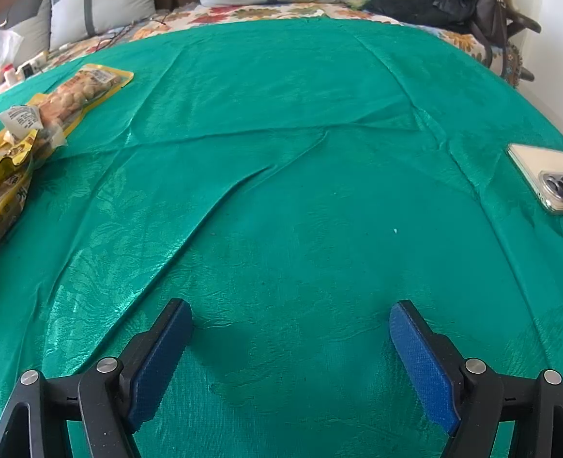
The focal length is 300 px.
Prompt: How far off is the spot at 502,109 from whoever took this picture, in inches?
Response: Roughly 9.5in.

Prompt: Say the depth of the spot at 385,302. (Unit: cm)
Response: The depth is 12.2cm.

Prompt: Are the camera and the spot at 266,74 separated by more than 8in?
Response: yes

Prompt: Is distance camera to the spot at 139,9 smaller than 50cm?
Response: no

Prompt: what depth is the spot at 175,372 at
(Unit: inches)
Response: Around 4.1in.

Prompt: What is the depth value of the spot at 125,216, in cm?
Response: I'd estimate 15.6cm.

